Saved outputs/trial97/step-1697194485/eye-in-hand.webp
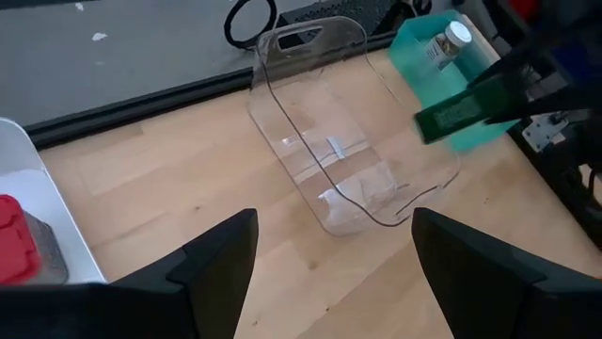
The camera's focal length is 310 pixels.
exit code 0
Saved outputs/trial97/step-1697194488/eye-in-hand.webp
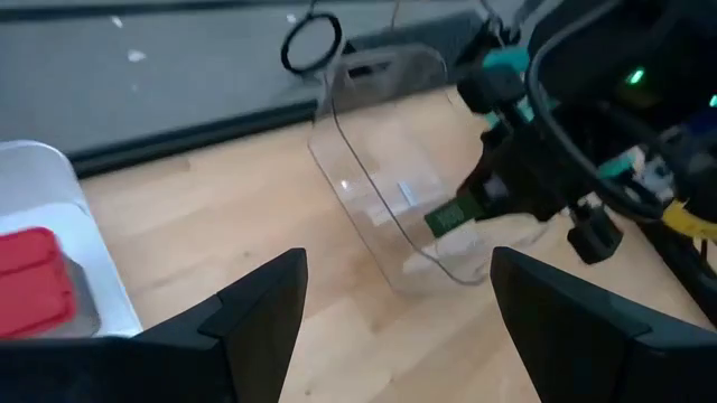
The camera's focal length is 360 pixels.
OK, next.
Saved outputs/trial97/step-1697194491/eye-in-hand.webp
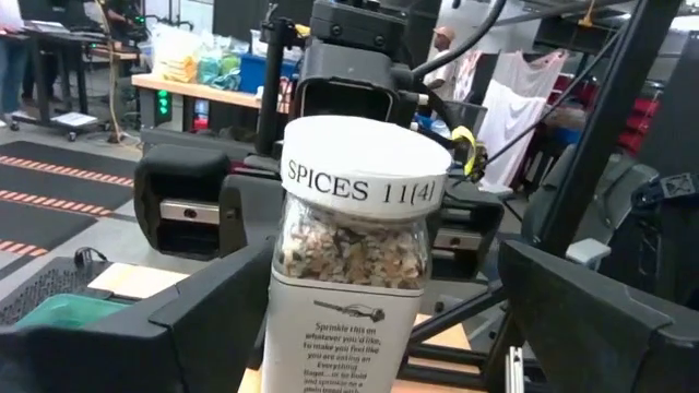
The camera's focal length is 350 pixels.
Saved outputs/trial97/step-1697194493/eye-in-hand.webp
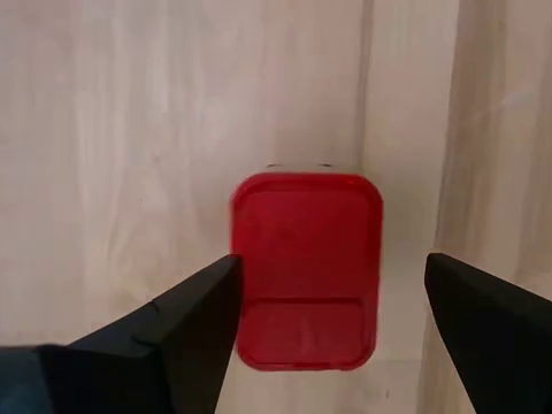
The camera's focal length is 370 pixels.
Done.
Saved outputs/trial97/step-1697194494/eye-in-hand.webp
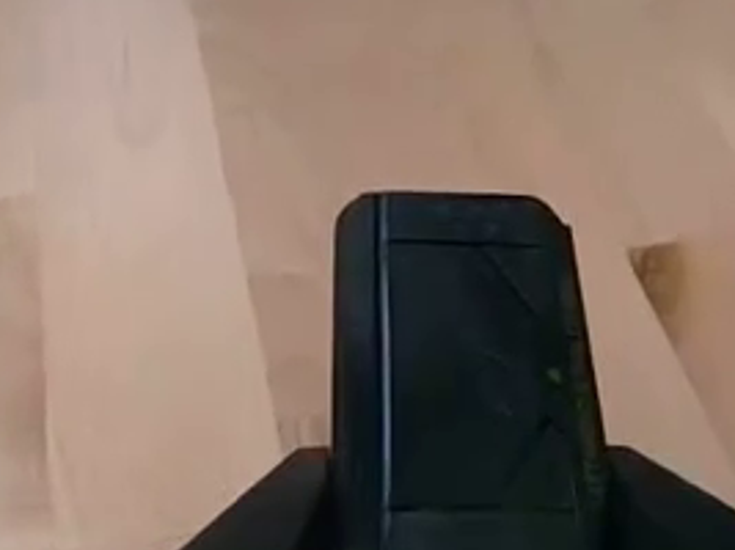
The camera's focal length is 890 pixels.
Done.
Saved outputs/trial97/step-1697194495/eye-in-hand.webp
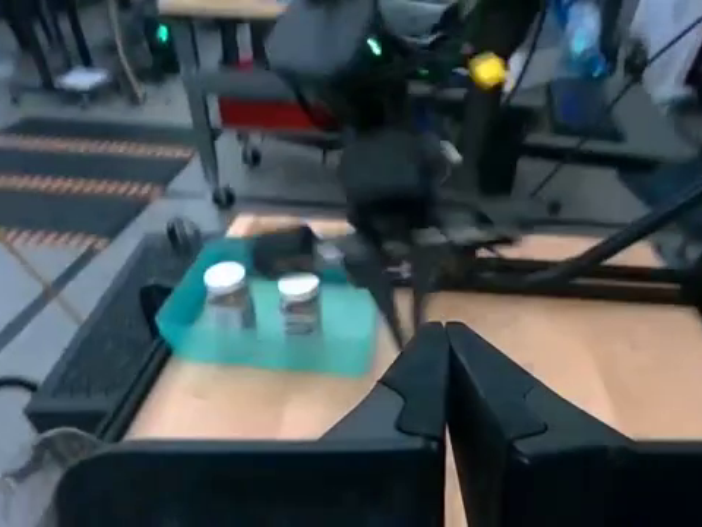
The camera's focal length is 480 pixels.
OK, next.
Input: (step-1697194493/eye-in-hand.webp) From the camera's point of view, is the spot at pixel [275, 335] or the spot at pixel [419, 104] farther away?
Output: The spot at pixel [419, 104]
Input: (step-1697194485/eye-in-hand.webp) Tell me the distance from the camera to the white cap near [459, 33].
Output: 49.8 centimeters
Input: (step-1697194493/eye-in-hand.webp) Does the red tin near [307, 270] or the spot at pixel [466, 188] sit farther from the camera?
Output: The spot at pixel [466, 188]
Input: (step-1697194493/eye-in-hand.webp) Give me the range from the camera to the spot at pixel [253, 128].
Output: 19.4 centimeters
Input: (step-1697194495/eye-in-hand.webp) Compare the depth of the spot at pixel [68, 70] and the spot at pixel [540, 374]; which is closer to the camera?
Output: The spot at pixel [540, 374]
